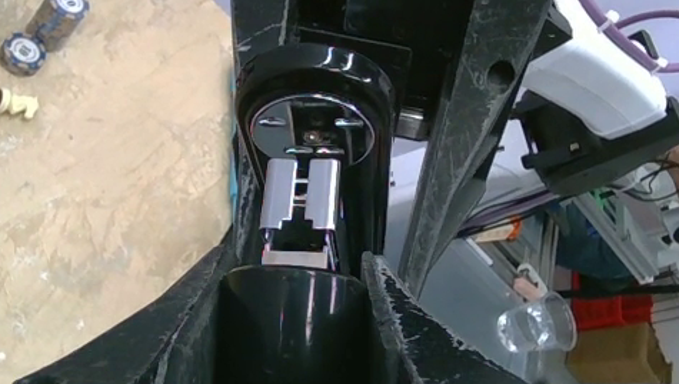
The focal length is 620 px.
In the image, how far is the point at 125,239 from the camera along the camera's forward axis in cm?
61.4

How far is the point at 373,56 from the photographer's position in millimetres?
202

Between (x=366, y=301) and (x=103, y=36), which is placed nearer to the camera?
(x=366, y=301)

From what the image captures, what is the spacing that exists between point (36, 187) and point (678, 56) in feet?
2.421

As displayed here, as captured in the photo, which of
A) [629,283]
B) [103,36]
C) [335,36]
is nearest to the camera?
[335,36]

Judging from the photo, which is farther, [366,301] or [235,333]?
[366,301]

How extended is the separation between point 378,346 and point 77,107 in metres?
0.617

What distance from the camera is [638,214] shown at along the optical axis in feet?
4.675

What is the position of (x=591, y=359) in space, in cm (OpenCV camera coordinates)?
(104.8, 69.4, 260.5)

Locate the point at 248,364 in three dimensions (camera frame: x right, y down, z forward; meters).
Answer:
(-0.012, 0.023, 0.081)

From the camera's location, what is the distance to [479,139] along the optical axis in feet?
0.582

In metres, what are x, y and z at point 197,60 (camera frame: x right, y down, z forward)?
(-0.180, -0.167, 0.770)

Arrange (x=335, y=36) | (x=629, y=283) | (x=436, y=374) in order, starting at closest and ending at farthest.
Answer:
(x=436, y=374) < (x=335, y=36) < (x=629, y=283)

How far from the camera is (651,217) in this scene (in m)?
1.410

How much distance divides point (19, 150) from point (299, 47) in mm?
511

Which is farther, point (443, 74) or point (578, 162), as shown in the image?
point (578, 162)

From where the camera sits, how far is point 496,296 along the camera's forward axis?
1032 millimetres

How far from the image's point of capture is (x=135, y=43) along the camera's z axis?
2.333 ft

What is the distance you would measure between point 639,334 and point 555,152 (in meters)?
2.357

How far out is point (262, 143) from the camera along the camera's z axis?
156 millimetres

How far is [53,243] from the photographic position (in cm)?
56.3

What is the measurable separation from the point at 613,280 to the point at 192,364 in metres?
2.003

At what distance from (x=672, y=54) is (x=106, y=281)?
0.698 metres
